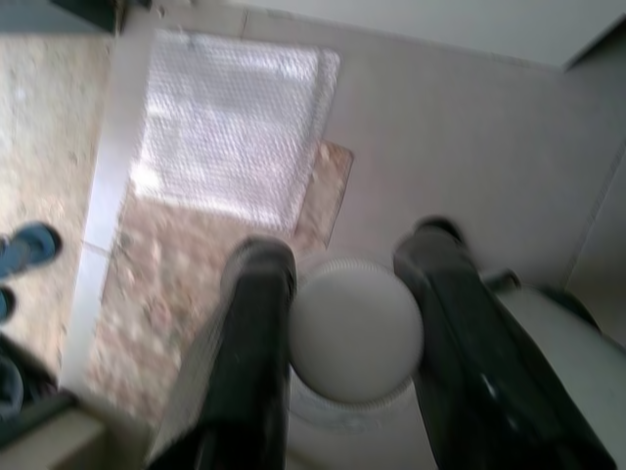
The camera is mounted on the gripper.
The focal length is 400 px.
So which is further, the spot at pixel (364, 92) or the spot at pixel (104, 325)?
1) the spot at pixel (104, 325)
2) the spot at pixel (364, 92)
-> 1
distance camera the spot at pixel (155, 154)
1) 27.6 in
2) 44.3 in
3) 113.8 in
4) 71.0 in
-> 1
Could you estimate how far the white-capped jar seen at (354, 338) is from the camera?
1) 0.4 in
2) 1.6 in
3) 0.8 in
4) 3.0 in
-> 4
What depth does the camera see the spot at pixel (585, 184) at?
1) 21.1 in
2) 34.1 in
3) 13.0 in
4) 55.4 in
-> 1
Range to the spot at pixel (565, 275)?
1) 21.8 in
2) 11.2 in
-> 1
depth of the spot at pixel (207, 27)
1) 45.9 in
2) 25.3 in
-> 2
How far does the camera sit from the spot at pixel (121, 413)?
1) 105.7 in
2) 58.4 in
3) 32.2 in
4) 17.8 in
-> 3
